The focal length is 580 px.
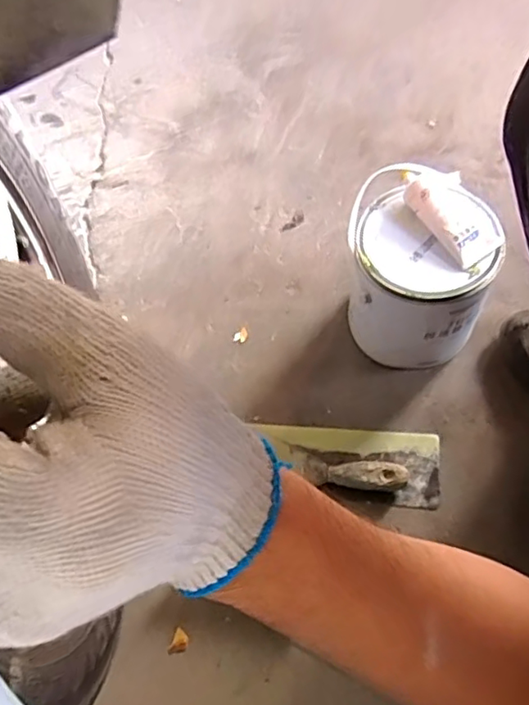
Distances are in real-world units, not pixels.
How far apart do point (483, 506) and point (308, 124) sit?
0.648m

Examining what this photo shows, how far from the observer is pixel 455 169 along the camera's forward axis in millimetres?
917

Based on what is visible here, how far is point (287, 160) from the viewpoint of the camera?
0.944 m

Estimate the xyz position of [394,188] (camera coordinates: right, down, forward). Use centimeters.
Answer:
(14.6, -18.0, 68.2)

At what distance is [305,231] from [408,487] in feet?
1.320

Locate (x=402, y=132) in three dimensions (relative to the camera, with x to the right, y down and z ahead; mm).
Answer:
(216, -339, 965)

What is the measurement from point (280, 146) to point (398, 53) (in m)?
0.264

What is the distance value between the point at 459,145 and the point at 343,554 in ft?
2.877

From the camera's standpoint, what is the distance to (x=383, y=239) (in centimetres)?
65.5

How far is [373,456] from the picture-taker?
0.684 m

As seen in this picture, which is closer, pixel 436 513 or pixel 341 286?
pixel 436 513

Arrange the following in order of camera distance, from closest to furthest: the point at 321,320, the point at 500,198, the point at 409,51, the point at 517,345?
the point at 517,345 < the point at 321,320 < the point at 500,198 < the point at 409,51

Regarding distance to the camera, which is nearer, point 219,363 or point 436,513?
point 436,513

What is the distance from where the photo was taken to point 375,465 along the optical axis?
0.657 metres

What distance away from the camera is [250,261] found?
84.9cm

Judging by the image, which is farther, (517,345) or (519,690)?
(517,345)

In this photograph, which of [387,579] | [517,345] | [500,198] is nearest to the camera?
[387,579]

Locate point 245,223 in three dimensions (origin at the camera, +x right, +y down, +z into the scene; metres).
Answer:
(-0.028, -0.185, 0.887)

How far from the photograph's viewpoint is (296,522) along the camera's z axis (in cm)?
19.1

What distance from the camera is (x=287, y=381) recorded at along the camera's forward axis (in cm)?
74.1

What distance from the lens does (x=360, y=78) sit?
3.412 ft

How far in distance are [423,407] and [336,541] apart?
0.546m

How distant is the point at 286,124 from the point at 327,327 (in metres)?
0.379
